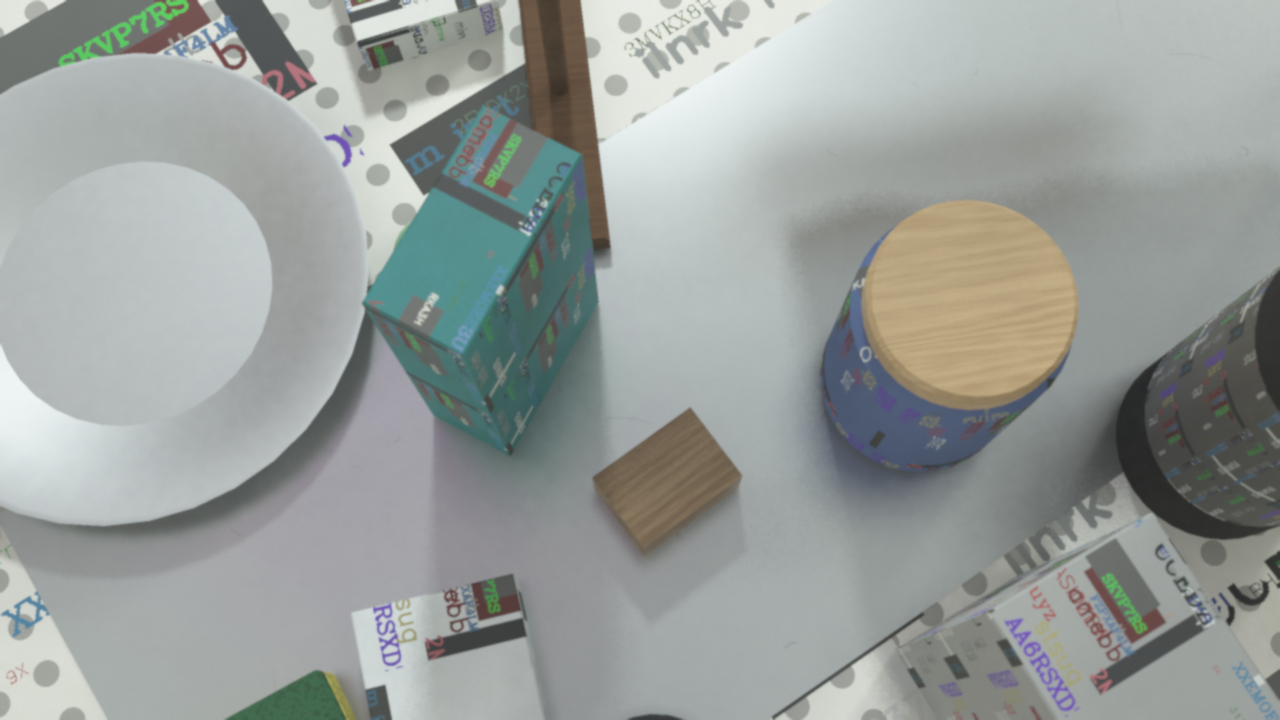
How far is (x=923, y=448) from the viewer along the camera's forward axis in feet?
1.958

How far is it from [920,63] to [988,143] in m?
0.052

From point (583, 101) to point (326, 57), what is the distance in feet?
0.426

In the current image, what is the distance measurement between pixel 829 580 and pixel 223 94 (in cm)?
35.9

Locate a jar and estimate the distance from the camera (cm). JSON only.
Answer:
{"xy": [948, 334], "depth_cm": 53.5}

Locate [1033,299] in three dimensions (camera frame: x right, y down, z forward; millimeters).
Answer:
(146, -23, 539)

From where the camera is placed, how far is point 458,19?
2.242 feet

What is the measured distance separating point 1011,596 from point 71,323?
0.439m

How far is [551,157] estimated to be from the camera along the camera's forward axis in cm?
50.4

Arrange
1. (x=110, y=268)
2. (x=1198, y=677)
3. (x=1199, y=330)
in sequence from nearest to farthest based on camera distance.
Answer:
(x=1198, y=677) < (x=1199, y=330) < (x=110, y=268)

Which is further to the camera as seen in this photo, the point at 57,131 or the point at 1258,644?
the point at 57,131

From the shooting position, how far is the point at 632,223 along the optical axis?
2.233 ft

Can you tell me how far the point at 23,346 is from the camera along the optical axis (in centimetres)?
66.2

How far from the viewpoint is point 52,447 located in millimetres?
644

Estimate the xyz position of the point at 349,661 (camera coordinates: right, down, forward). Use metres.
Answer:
(-0.126, 0.131, 0.629)

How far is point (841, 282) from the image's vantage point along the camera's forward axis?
0.672 m

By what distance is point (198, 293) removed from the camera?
669 millimetres

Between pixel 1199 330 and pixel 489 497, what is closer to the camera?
pixel 1199 330

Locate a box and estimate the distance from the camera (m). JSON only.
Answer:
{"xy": [491, 280], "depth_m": 0.492}
